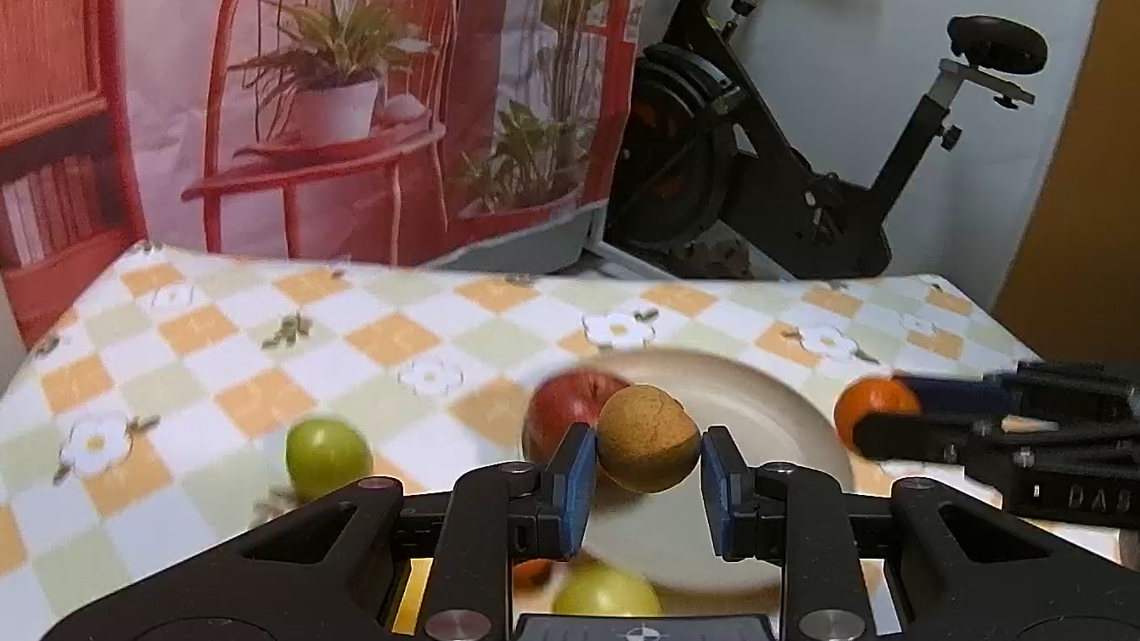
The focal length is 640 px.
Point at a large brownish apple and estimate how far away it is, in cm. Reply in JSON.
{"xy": [579, 391], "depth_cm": 32.7}
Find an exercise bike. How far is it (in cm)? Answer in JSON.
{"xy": [682, 173], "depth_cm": 147.1}
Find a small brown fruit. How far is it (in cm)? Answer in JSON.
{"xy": [645, 434], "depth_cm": 14.8}
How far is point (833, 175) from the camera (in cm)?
110.8
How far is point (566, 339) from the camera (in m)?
0.478
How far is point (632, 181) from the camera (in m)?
1.541
